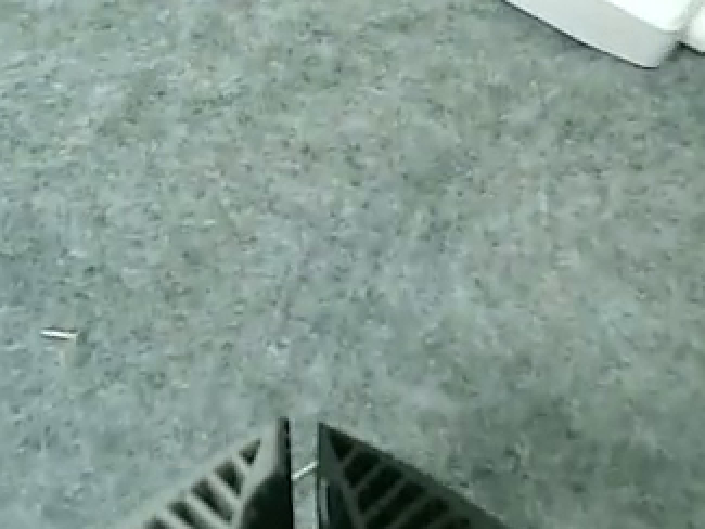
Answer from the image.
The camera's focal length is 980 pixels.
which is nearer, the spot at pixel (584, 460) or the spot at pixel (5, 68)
spot at pixel (584, 460)
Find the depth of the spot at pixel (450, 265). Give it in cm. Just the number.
18.7
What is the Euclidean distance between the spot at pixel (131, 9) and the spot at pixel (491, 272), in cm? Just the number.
9.6
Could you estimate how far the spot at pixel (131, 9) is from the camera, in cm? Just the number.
21.3
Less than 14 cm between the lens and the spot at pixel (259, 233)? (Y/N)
N.
